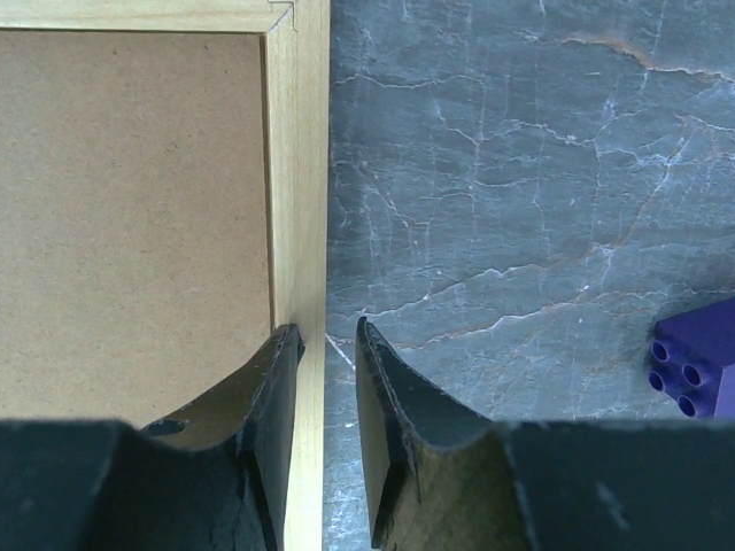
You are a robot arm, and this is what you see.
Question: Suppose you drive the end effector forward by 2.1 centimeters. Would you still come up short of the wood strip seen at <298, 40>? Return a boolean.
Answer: True

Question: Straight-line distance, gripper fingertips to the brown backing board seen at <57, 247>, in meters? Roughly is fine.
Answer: ~0.08 meters

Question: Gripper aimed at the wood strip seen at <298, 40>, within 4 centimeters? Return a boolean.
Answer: False

